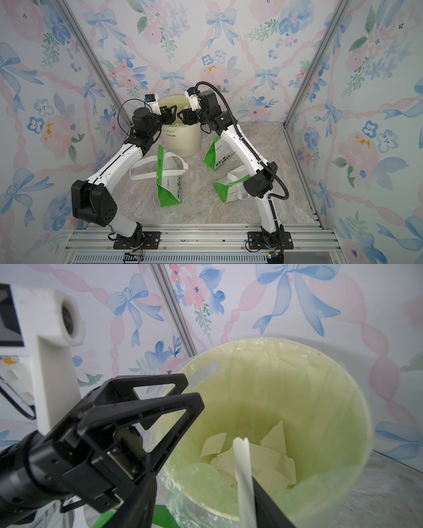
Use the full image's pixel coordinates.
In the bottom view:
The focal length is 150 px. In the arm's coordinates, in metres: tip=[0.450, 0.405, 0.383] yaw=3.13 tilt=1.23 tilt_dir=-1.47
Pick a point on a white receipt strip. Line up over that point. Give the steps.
White receipt strip: at (244, 470)
Going straight down, the gripper lands at: (223, 501)
Offset right in the picture: about 0.026 m
Offset up in the picture: about 0.001 m
Picture right, in the arm's axes = (cos(yaw), sin(yaw)) = (cos(3.13), sin(3.13)) = (-1.000, 0.012)
Picture up, in the arm's axes = (-sin(yaw), cos(yaw)) = (-0.012, -1.000)
Move = offset right * picture right + offset up * picture up = 0.026 * (-1.000, 0.012) + 0.001 * (-0.012, -1.000) = (-0.026, -0.001) m
New position = tip + move = (0.450, 0.405) + (-0.026, -0.001) = (0.424, 0.404) m
Distance to move = sqrt((-0.026)^2 + (-0.001)^2) = 0.026 m
Lined up before moving (within 0.02 m)? 0.026 >= 0.02, so no
